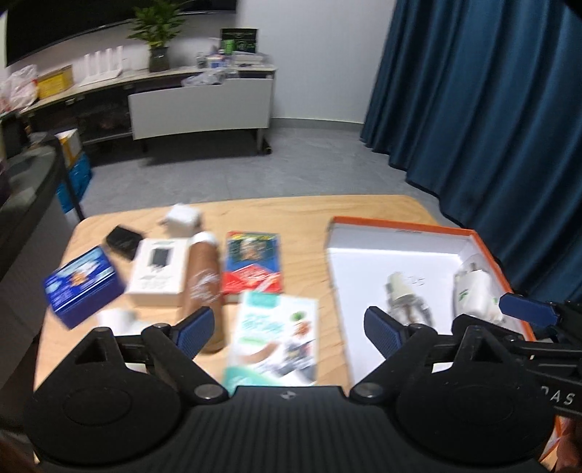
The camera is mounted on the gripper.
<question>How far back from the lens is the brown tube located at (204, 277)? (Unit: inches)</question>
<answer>Roughly 9.9 inches.</answer>
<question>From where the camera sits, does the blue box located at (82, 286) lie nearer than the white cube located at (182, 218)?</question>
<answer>Yes.</answer>
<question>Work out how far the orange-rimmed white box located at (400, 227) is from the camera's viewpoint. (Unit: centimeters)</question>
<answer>Roughly 33.1 centimeters.</answer>
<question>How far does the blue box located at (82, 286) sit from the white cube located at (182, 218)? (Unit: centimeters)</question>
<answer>Roughly 13.8 centimeters.</answer>
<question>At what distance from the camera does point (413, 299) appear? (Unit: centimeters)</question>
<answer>Roughly 26.0 centimeters.</answer>
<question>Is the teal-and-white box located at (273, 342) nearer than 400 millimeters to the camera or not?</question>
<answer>Yes.</answer>
